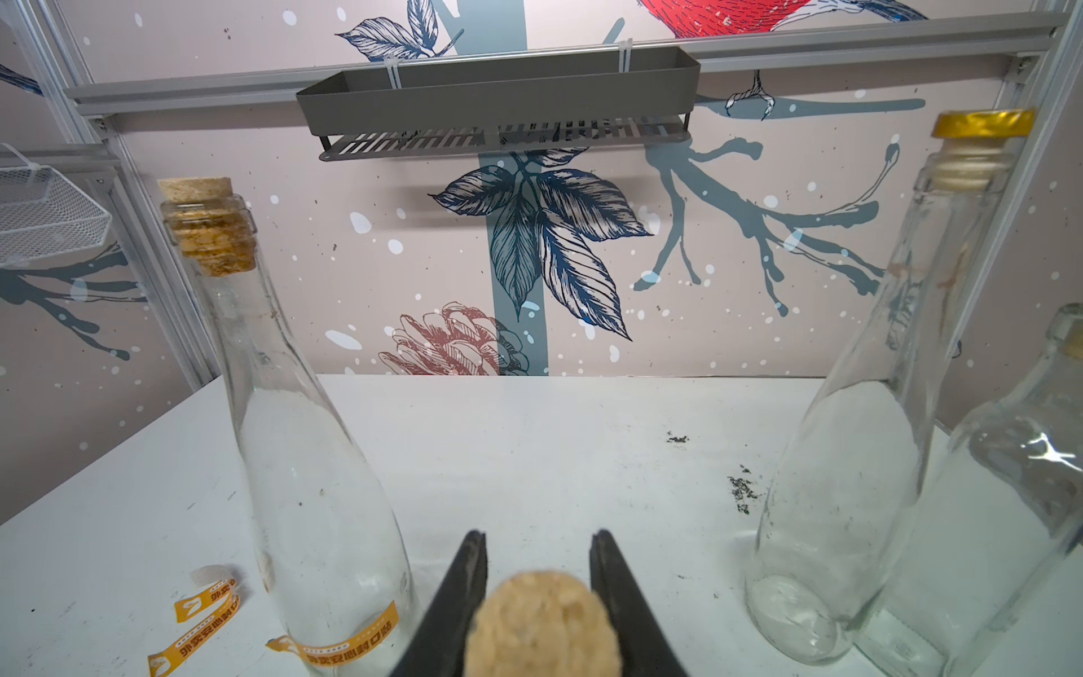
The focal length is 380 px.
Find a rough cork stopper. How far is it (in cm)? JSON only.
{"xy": [543, 631], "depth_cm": 6.6}
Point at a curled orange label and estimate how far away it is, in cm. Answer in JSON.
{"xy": [344, 652], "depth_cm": 22.2}
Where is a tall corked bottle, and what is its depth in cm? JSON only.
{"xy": [325, 527], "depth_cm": 19.9}
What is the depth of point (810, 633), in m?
0.274
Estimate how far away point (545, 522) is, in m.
0.395
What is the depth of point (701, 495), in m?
0.416
